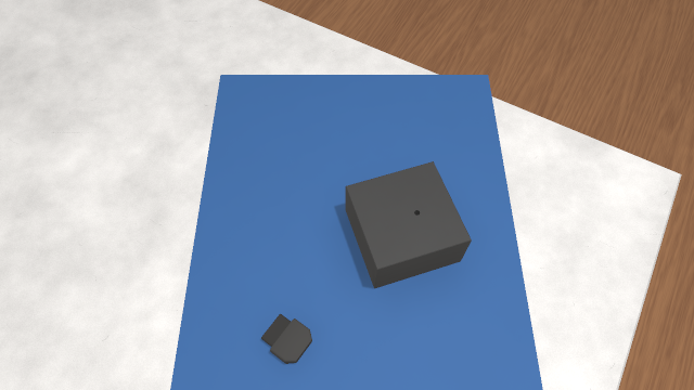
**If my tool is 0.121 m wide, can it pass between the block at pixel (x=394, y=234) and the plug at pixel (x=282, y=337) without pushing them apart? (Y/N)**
N

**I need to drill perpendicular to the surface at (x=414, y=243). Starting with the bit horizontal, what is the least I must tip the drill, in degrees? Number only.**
90

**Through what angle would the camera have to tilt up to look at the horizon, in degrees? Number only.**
61

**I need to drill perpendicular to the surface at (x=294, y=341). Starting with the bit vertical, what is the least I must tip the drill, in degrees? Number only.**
2

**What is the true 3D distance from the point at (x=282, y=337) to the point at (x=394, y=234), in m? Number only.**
0.114

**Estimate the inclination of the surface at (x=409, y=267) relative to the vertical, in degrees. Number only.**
0

